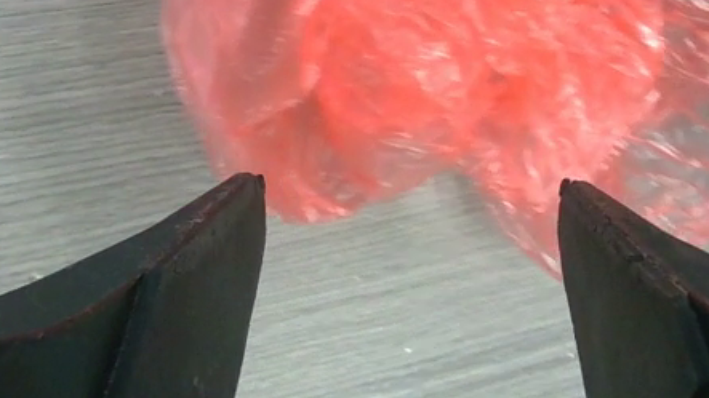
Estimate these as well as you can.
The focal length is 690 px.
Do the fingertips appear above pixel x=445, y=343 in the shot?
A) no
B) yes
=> B) yes
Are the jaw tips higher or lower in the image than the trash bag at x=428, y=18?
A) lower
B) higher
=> A) lower
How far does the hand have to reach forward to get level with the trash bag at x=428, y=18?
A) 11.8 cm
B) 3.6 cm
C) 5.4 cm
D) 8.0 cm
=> C) 5.4 cm
